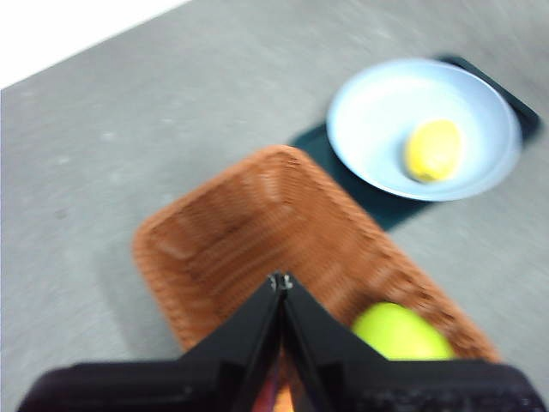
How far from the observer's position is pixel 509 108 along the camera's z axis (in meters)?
0.48

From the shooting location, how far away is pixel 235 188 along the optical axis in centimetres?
41.3

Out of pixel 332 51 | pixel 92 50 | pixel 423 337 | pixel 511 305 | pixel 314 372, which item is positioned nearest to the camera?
pixel 314 372

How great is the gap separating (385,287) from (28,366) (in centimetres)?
36.0

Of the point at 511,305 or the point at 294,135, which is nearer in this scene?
the point at 511,305

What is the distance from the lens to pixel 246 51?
23.16 inches

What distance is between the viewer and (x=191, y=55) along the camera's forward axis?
0.60m

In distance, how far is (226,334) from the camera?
89 millimetres

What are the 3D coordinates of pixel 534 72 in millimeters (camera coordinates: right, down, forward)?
(329, -174, 505)

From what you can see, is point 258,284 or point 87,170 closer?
point 258,284

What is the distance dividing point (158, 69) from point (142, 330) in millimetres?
391

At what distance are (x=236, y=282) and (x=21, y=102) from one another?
0.46 m

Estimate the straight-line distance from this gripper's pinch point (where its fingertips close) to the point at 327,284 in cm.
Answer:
26.6

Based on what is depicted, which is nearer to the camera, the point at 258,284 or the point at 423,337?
the point at 423,337

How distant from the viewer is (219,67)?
0.58 metres

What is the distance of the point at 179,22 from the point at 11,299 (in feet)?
1.56

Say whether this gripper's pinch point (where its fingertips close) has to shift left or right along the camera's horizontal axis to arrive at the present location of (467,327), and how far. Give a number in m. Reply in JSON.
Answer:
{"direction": "right", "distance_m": 0.146}

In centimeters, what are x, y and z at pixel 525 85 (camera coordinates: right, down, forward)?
(31.0, -15.4, 49.6)

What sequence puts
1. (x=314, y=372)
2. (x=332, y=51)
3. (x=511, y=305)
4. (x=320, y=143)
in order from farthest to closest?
(x=332, y=51), (x=320, y=143), (x=511, y=305), (x=314, y=372)

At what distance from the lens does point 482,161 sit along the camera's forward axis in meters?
0.43

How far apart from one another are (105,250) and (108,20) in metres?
0.39

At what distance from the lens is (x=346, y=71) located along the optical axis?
0.54 m

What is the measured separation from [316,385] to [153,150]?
1.584 feet

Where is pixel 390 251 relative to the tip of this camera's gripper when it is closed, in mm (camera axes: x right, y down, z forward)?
(96, 12, 209)

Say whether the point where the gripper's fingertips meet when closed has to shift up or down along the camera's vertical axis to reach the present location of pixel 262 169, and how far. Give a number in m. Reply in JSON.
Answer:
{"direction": "up", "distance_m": 0.067}

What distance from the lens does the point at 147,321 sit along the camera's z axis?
1.308 feet

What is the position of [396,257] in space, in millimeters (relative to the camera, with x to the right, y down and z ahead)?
(100, 44, 339)
